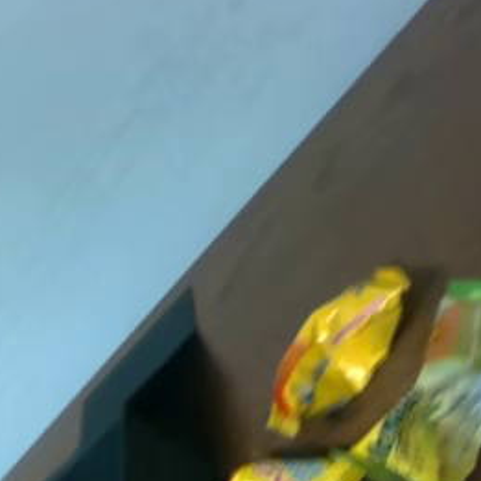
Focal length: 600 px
(1) How long does the yellow packet located at 338,351 measure from end to end, in m? Just the number.
Solution: 0.114
(2) Edge to edge, how wide is the yellow packet located at 338,351, in m? Just the number.
Solution: 0.047
